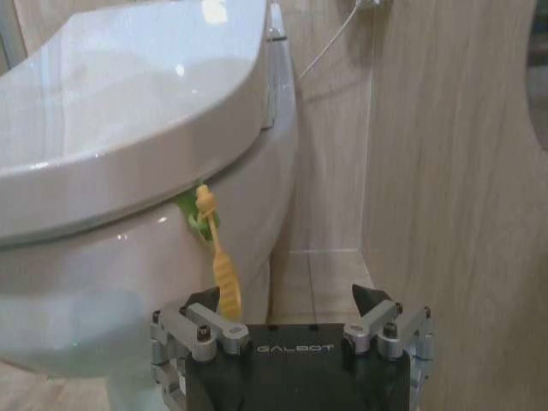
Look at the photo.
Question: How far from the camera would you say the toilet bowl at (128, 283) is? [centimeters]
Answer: about 22.7 cm

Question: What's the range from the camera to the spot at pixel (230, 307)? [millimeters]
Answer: about 267 mm

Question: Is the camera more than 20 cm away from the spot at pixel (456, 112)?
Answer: yes

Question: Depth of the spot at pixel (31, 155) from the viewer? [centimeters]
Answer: about 19.4 cm

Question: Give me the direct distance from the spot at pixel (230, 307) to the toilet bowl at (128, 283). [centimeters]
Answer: about 9.1 cm

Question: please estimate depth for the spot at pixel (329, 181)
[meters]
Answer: about 0.902 m

